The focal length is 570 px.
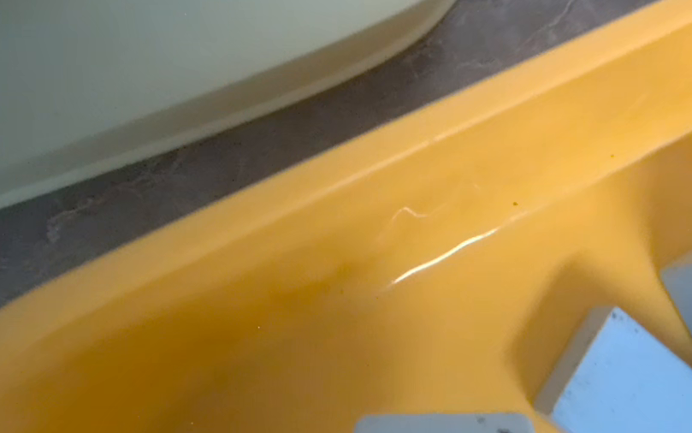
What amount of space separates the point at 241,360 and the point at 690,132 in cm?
13.0

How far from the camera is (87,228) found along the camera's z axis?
15.2cm

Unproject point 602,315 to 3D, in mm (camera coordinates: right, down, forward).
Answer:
(61, 22, 129)

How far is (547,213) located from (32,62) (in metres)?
0.11

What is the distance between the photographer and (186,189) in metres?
0.15

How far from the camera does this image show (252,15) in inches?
4.03

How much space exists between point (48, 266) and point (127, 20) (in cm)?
7.9

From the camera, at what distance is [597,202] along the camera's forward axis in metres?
0.14

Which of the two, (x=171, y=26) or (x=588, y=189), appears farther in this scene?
(x=588, y=189)

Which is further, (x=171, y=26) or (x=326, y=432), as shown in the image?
(x=326, y=432)

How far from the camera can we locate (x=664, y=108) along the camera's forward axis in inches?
5.35

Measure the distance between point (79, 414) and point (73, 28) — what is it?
0.06 metres

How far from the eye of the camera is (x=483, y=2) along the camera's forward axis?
0.522 ft

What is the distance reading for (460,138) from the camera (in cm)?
8.8

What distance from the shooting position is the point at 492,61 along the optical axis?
0.512 feet

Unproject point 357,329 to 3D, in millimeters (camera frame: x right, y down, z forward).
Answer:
(4, 25, 141)

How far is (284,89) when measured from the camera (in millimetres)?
128

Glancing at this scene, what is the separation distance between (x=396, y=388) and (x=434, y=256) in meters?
0.03

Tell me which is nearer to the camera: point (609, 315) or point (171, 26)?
point (171, 26)

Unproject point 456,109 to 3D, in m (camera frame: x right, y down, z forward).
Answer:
(0.017, -0.015, 0.085)
